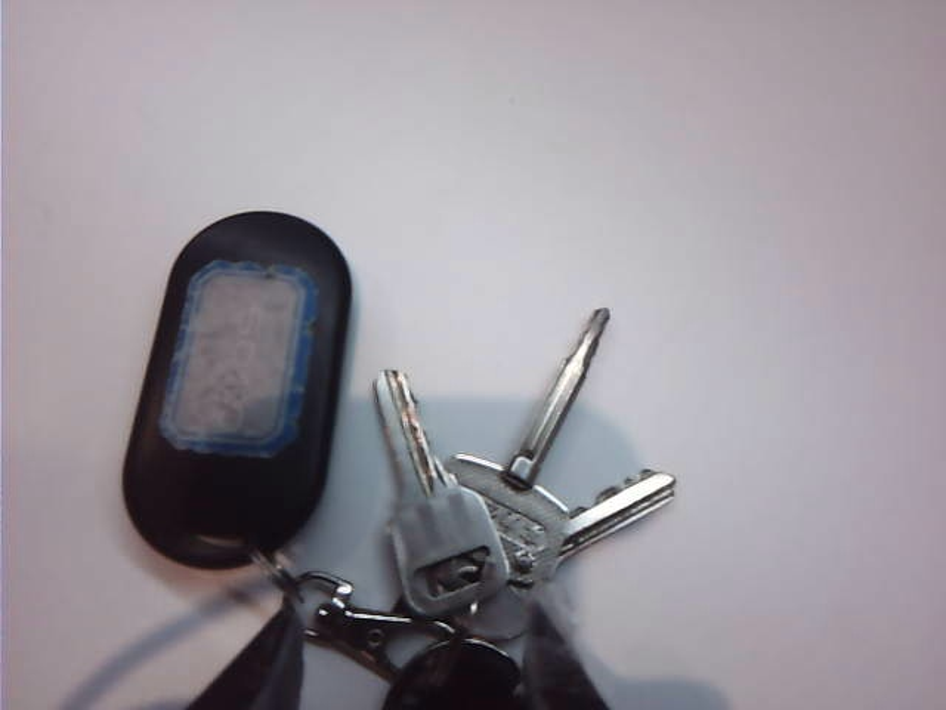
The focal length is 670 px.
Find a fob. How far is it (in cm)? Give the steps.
Pixel: (234, 420)
Opposite edges: (205, 566), (276, 214)
Span in the image = √((276 - 205)² + (566 - 214)²) = 359 px
Physical span ≈ 6.8 cm
Distance = focal length × physical span / span in the image = 670 × 6.8 / 359 = 12.7 cm
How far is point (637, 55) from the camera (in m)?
0.18
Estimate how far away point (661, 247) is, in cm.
15.9
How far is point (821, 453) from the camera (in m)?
0.15
